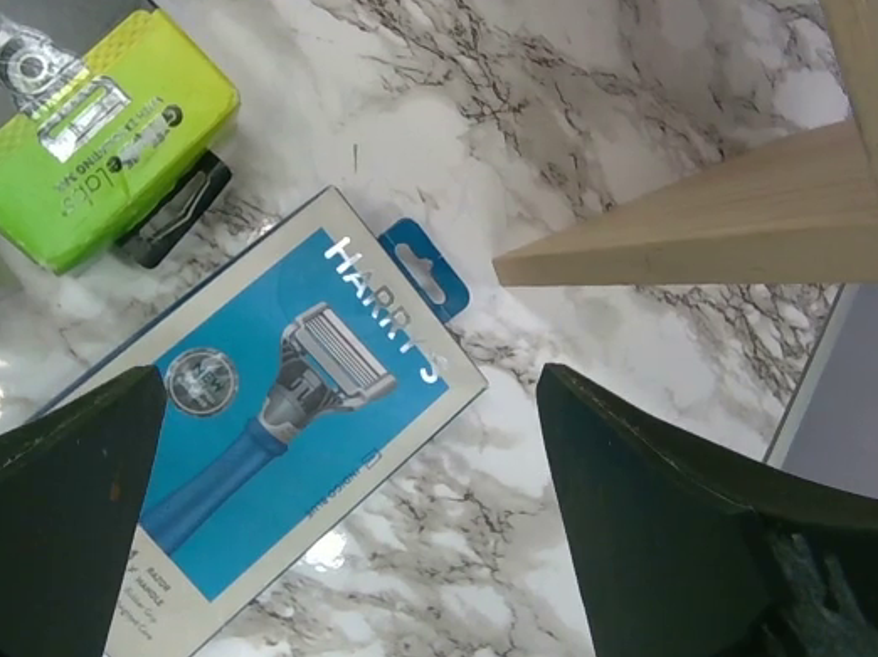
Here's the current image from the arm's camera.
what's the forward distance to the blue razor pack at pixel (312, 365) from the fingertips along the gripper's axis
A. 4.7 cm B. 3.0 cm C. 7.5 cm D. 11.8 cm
C. 7.5 cm
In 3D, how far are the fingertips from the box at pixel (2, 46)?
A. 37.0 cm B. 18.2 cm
B. 18.2 cm
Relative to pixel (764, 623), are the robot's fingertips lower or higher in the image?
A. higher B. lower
A. higher
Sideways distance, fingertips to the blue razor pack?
1.9 cm left
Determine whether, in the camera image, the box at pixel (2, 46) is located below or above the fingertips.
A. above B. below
A. above
